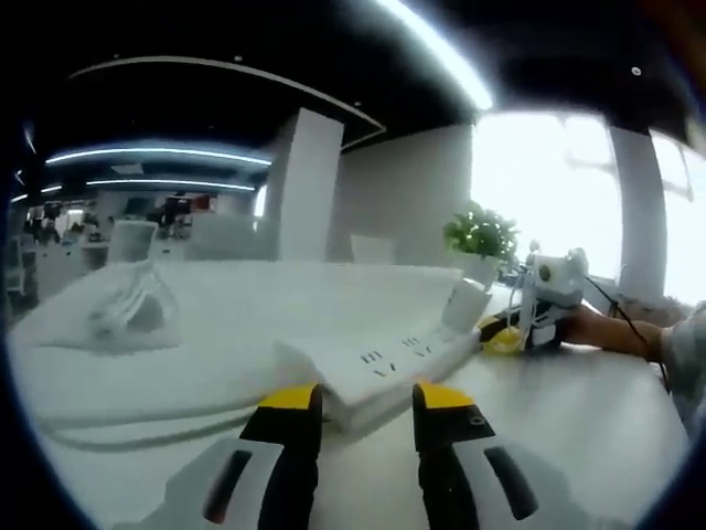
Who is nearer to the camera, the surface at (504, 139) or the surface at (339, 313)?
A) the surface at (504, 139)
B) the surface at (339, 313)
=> B
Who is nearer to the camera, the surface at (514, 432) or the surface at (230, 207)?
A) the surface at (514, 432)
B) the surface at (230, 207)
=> A
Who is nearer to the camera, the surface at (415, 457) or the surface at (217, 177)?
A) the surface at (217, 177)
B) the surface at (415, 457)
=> B
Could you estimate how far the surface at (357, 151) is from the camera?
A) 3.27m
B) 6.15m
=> A
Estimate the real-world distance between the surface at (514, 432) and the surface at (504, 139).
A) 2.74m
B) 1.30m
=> A
